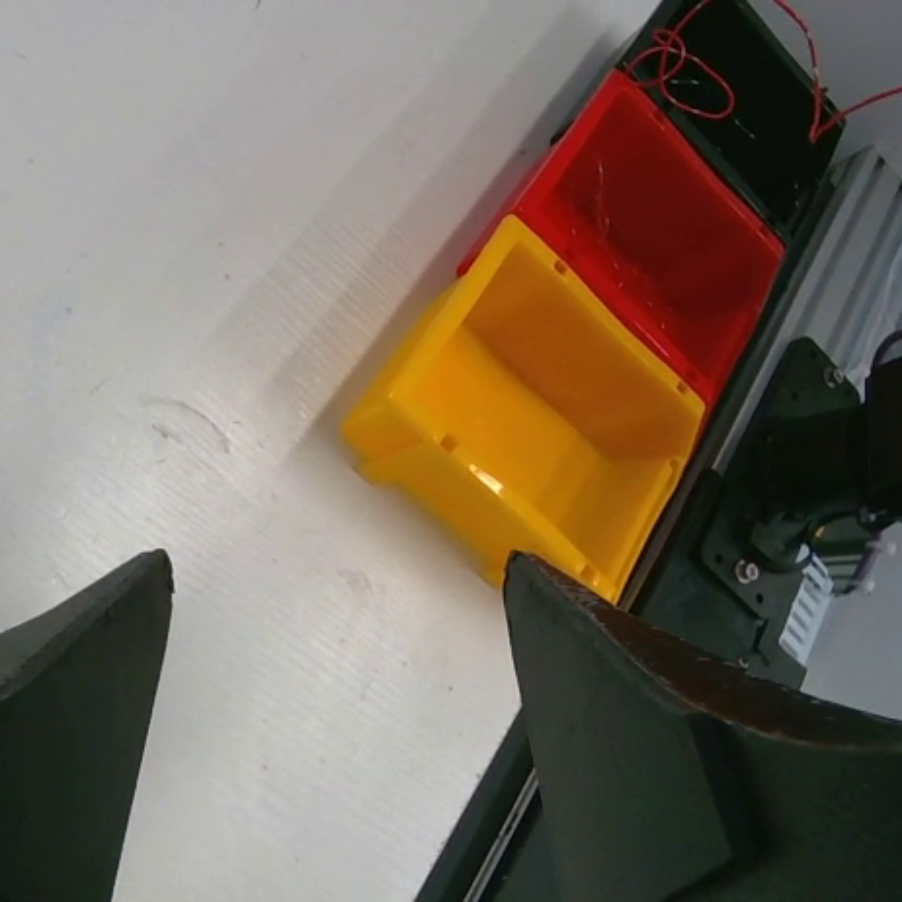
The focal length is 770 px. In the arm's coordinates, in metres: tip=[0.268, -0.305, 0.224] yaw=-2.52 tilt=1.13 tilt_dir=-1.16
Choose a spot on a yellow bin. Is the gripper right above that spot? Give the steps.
Yellow bin: at (520, 414)
Spot straight below the gripper: (152, 606)
Offset right in the picture ≈ 0.196 m
Offset up in the picture ≈ 0.108 m
Picture right, in the arm's axes = (cos(yaw), sin(yaw)) = (cos(-2.52), sin(-2.52)) = (-0.813, -0.582)
Picture up, in the arm's axes = (-sin(yaw), cos(yaw)) = (0.582, -0.813)
Move = offset right × picture right + offset up × picture up = 0.196 × (-0.813, -0.582) + 0.108 × (0.582, -0.813) = (-0.096, -0.202) m
New position = tip + move = (0.268, -0.305) + (-0.096, -0.202) = (0.172, -0.507) m
Length of the move = √((-0.096)² + (-0.202)²) = 0.224 m
Lined up (within 0.02 m)? 0.224 ≥ 0.02, so no
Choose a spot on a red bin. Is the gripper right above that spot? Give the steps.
Red bin: at (623, 200)
Spot straight below the gripper: (152, 606)
Offset right in the picture ≈ 0.250 m
Offset up in the picture ≈ 0.236 m
Picture right, in the arm's axes = (cos(yaw), sin(yaw)) = (cos(-2.52), sin(-2.52)) = (-0.813, -0.582)
Picture up, in the arm's axes = (-sin(yaw), cos(yaw)) = (0.582, -0.813)
Move = offset right × picture right + offset up × picture up = 0.250 × (-0.813, -0.582) + 0.236 × (0.582, -0.813) = (-0.066, -0.337) m
New position = tip + move = (0.268, -0.305) + (-0.066, -0.337) = (0.202, -0.642) m
Length of the move = √((-0.066)² + (-0.337)²) = 0.343 m
Lined up (within 0.02 m)? 0.343 ≥ 0.02, so no
